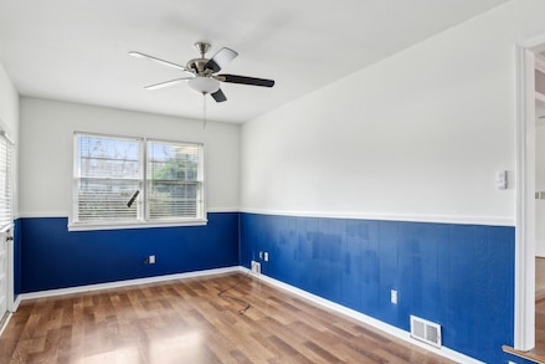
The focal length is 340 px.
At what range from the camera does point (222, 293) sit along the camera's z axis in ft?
15.7

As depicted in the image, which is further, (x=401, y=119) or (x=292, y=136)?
(x=292, y=136)

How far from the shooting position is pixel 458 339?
2.62 metres

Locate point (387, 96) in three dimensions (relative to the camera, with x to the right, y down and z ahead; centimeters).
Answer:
(118, -86, 341)

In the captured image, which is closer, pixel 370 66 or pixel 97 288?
pixel 370 66

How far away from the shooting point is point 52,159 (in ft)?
16.5

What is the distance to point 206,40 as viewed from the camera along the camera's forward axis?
10.3 feet

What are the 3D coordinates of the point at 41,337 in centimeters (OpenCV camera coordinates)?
(-221, 151, 339)

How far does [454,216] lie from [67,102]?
5.25 meters

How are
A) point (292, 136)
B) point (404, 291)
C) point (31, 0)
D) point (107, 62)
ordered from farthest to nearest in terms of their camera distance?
1. point (292, 136)
2. point (107, 62)
3. point (404, 291)
4. point (31, 0)

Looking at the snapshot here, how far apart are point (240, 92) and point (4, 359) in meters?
3.60

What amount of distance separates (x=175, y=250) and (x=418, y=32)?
4.68 metres

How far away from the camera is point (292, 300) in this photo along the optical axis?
4.42 meters

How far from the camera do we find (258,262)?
5656mm

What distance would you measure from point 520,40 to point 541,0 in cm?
25

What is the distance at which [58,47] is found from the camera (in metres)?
3.39

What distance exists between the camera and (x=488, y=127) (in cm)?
252

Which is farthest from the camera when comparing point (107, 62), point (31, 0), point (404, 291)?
point (107, 62)

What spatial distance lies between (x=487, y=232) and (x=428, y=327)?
3.27ft

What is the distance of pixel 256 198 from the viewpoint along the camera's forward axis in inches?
231

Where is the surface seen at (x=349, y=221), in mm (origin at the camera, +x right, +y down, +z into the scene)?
(898, 464, 3840)

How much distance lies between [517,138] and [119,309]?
444cm

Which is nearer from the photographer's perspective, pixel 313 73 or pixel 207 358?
pixel 207 358
